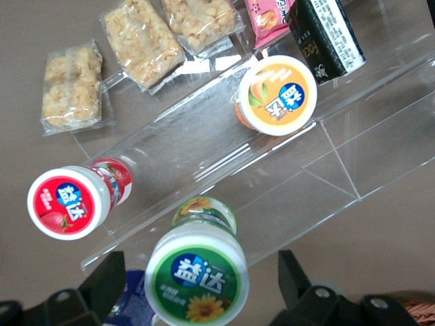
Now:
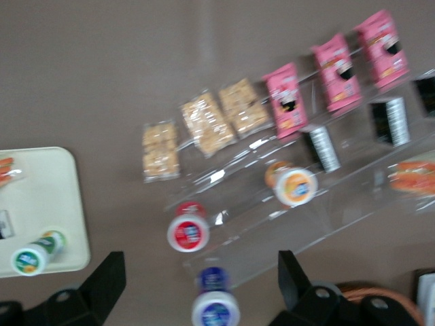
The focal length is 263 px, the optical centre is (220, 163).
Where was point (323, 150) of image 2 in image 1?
[328, 28]
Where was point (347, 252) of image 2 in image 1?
[387, 243]
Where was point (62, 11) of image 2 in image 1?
out of view
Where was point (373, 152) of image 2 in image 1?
[419, 77]
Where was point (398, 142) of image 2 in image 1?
out of view
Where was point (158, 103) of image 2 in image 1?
[72, 20]
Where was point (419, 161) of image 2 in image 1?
out of view
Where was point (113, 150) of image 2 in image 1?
[11, 98]
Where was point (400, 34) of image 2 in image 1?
out of view
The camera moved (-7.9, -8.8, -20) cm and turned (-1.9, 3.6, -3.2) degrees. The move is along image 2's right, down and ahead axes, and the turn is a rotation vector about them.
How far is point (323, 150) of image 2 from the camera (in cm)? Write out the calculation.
Same point in image 1: (328, 28)
Lens distortion: small
Without the rotation = (328, 28) rotated by (1.9, -3.6, 3.2) degrees = (318, 26)
Disparity in y = 26 - 150 = -124 px
Pixels from centre = 26 - 163 = -137 px
Depth = (focal length * move down - pixels from centre * move ahead) / disparity = (263 * (-8.8) - (-137) * (-20)) / (-124) = (-2314.4 - 2740) / (-124) = -5054.4 / (-124) = 40.8 cm
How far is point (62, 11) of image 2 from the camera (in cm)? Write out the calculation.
Same point in image 1: out of view, so can't triangulate
Depth: about 47.9 cm
